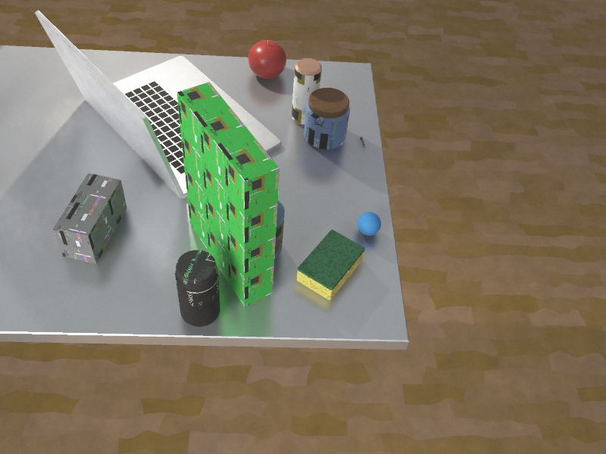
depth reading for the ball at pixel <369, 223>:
3.7 feet
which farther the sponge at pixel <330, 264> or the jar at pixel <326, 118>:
the jar
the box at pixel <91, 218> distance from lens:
3.4 feet
